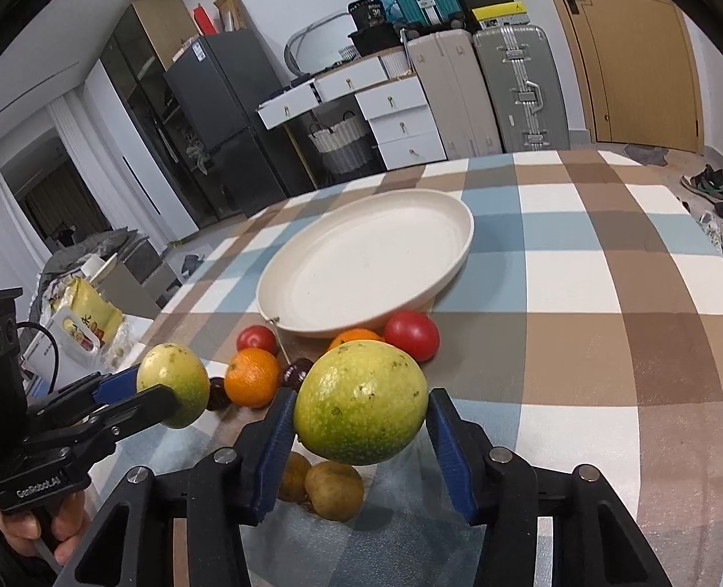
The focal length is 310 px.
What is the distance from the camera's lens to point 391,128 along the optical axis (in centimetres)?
168.4

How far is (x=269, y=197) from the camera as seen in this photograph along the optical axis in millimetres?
2244

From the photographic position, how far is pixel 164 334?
0.390m

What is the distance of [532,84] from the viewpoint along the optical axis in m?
1.127

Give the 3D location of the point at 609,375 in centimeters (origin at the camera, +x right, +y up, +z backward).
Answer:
(14.1, -4.3, -13.0)

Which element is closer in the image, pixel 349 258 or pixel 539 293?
pixel 539 293

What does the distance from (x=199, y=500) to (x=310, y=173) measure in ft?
7.624

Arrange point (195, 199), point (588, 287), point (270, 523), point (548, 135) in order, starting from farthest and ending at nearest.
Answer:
point (195, 199)
point (548, 135)
point (588, 287)
point (270, 523)

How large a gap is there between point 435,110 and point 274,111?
3.422 feet

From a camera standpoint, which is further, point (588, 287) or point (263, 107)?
point (263, 107)

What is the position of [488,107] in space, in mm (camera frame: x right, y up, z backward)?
(674, 1017, -1359)

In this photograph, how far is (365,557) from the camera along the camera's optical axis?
11.1 centimetres

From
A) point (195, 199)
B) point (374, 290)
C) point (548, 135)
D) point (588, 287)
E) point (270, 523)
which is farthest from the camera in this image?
point (195, 199)

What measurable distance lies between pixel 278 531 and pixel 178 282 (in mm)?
2096

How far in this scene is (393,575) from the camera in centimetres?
9.9

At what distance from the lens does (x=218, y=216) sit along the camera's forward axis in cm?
286.4

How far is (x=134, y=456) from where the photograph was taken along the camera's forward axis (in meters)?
0.212

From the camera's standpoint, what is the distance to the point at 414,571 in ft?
0.322

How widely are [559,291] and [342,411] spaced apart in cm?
17.9

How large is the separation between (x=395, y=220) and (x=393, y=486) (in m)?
0.273

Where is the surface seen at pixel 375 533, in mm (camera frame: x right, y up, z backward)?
(7, -118, -120)

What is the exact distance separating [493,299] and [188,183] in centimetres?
337.2

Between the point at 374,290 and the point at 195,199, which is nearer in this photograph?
the point at 374,290
